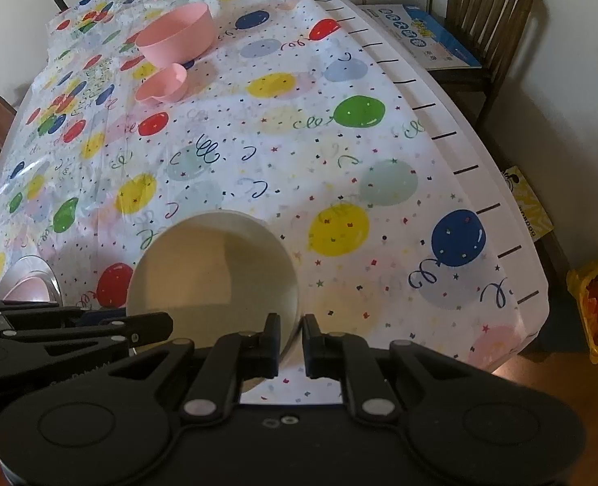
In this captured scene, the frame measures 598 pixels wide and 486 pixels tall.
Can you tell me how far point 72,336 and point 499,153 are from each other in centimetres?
121.3

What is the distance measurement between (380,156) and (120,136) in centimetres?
29.8

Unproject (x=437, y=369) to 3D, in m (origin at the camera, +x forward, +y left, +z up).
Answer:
(0.072, -0.039, -0.035)

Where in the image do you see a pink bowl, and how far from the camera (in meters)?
[177, 34], 0.284 meters

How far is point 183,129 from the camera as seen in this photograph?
0.289 metres

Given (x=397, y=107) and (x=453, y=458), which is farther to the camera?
(x=397, y=107)

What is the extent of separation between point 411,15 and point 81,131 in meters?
1.003

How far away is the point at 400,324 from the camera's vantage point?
0.624 ft

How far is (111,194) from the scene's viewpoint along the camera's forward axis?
0.274m

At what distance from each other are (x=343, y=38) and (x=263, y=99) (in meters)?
0.125

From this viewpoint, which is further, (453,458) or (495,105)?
(495,105)

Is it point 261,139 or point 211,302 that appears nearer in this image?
point 211,302

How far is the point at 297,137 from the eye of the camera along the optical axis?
256mm

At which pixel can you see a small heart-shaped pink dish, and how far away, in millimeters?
[163, 85], 321 millimeters

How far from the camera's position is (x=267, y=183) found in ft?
0.805

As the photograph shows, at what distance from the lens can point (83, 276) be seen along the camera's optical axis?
0.246 m

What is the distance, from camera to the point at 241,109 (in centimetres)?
28.3

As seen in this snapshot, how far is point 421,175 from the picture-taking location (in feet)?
0.727

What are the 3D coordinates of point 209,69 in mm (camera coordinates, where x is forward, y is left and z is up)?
(321, 110, 216)

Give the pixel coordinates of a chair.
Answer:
(488, 18)
